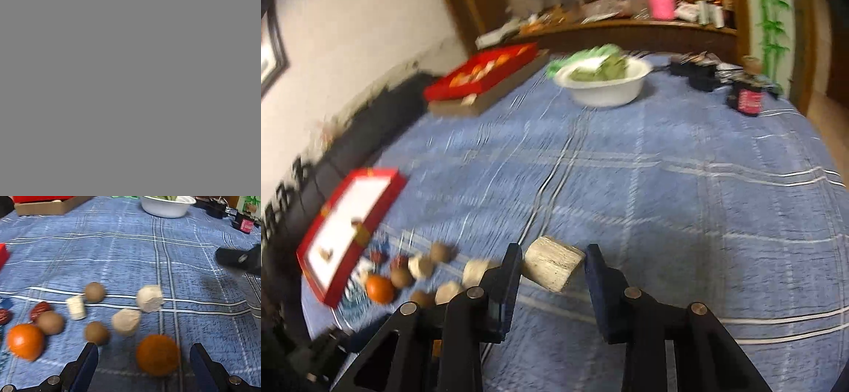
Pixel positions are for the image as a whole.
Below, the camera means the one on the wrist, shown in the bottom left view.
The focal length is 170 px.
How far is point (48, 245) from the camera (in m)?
0.258
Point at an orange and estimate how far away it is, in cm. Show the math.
Position in the image: (158, 355)
Endpoints: (135, 355), (180, 355)
Size in the image = 180 - 135 = 45 px
Physical size ~ 3.5 cm
Depth = focal length * physical size / size in the image = 170 * 3.5 / 45 = 13.2 cm
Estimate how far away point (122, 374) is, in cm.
13.2
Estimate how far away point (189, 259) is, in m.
0.253
